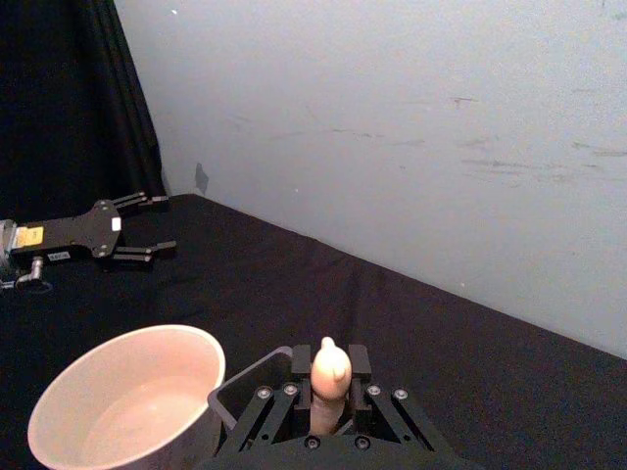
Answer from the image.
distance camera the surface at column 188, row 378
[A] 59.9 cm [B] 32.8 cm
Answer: B
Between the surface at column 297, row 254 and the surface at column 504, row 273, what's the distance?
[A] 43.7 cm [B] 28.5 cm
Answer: B
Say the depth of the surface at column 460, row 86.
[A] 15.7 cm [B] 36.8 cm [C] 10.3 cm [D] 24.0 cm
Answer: B
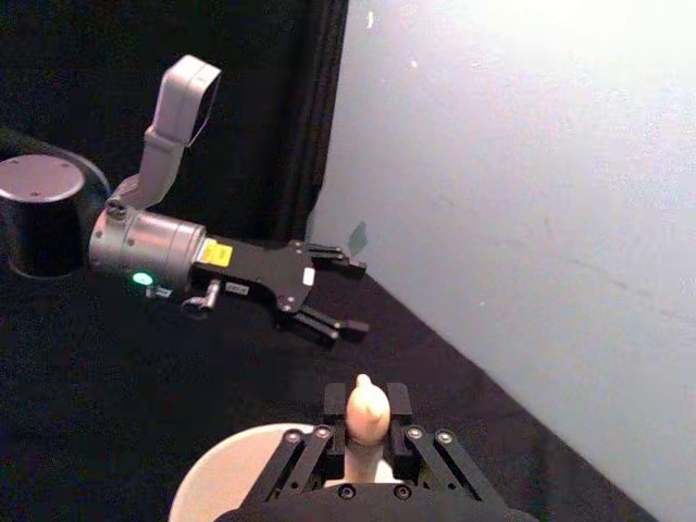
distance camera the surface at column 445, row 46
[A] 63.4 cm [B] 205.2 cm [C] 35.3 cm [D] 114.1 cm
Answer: A
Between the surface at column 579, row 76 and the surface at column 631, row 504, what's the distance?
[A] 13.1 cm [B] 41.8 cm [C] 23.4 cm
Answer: B
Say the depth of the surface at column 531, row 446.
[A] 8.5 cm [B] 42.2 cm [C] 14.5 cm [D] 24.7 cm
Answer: B
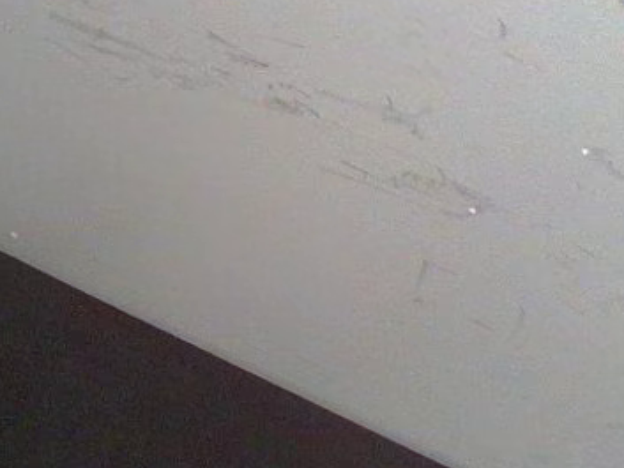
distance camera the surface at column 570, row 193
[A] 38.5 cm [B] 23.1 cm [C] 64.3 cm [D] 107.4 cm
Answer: A
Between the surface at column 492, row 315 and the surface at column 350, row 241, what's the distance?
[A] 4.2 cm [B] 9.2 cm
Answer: B
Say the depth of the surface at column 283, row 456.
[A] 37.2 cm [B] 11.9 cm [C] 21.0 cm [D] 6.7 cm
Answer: A
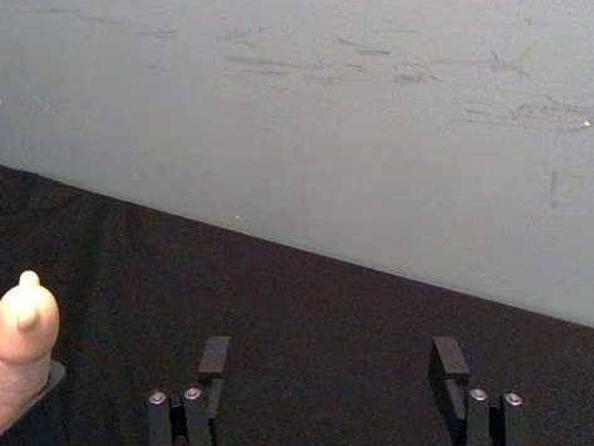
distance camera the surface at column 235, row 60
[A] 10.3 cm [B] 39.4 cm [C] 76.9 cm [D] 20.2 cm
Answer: B
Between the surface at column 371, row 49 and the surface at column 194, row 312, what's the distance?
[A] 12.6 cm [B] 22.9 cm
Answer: B
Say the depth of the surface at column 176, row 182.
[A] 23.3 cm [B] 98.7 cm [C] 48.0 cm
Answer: C
